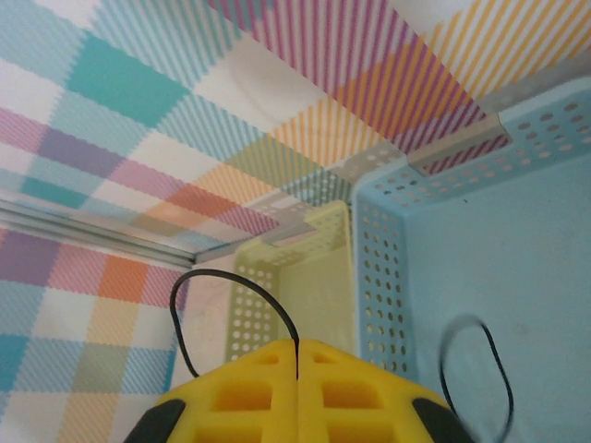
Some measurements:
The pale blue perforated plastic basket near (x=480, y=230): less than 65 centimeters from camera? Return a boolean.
True
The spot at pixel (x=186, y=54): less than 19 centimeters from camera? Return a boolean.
False
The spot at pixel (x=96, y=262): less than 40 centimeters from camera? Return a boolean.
False
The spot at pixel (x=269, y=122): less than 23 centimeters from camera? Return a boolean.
False
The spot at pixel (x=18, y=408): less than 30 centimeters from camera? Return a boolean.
False
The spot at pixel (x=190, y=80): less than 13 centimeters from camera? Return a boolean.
False
